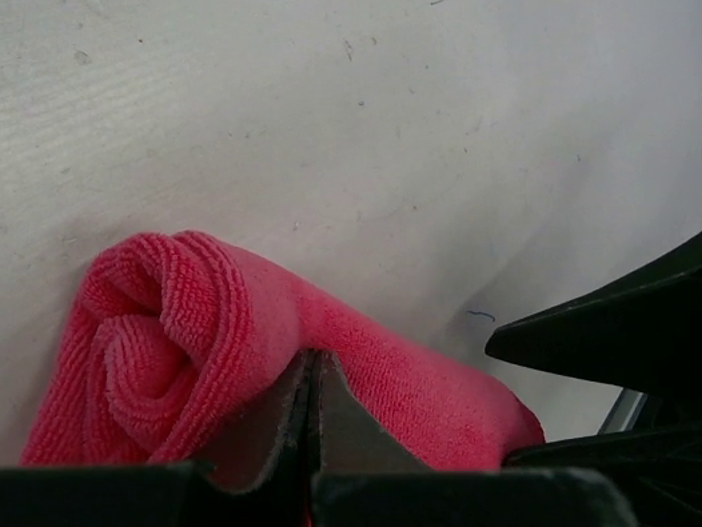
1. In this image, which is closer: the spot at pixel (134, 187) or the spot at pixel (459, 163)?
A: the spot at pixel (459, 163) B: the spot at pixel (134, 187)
B: the spot at pixel (134, 187)
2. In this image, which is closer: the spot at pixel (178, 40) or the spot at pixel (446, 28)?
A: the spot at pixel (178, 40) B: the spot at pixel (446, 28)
A: the spot at pixel (178, 40)
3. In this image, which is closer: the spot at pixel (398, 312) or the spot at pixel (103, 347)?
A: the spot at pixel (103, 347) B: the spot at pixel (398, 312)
A: the spot at pixel (103, 347)
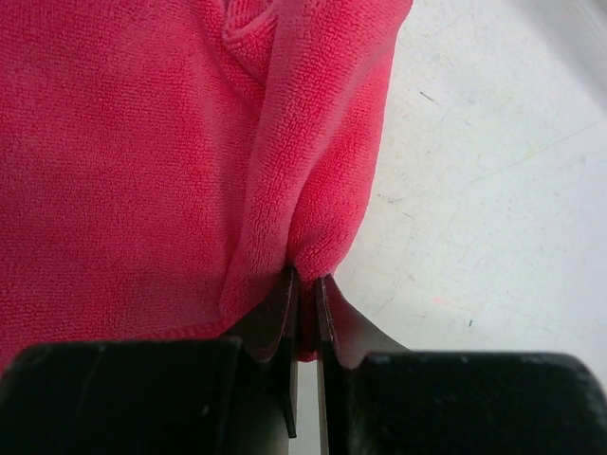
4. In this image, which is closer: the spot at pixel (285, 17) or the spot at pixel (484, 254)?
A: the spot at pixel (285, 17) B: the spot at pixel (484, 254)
A: the spot at pixel (285, 17)
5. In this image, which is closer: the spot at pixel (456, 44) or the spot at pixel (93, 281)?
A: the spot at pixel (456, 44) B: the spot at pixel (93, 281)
B: the spot at pixel (93, 281)
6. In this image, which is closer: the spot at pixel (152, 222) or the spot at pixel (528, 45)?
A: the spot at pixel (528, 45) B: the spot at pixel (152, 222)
B: the spot at pixel (152, 222)
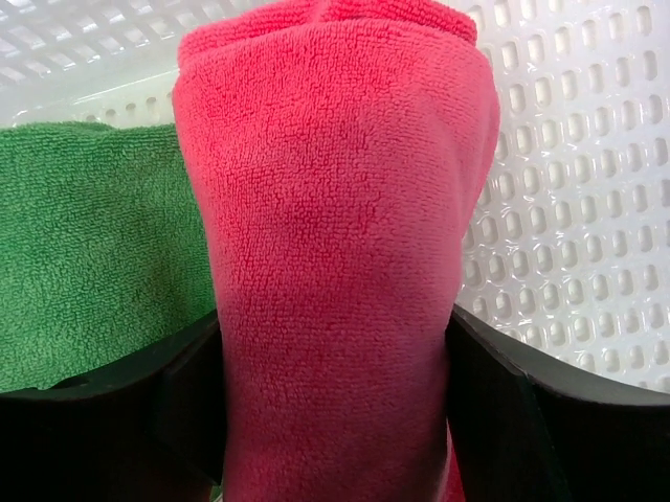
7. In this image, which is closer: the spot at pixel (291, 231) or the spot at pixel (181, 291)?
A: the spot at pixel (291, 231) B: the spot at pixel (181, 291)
A: the spot at pixel (291, 231)
